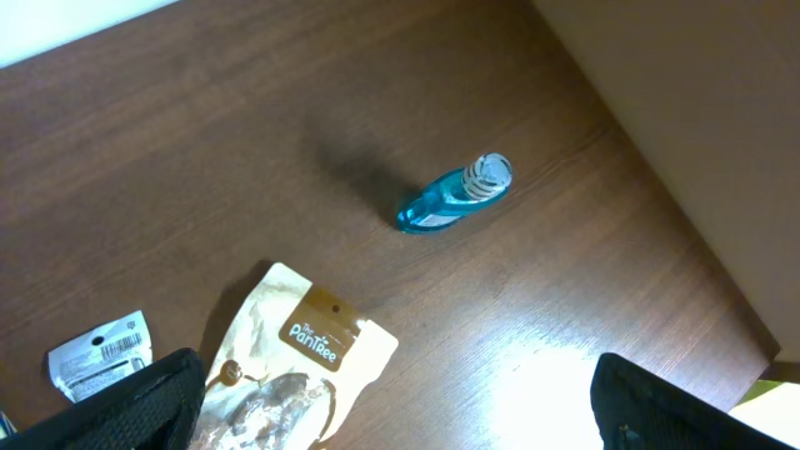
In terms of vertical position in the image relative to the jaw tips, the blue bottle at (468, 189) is further up.
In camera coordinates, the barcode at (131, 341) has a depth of 0.376 meters.
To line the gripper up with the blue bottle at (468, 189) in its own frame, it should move 0.057 meters to the right and 0.041 meters down.
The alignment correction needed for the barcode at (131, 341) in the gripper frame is 0.249 meters to the left and 0.186 meters down.
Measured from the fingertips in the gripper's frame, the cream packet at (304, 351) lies 0.090 meters to the left, 0.201 meters down and 0.229 meters forward.
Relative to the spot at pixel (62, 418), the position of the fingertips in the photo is higher.
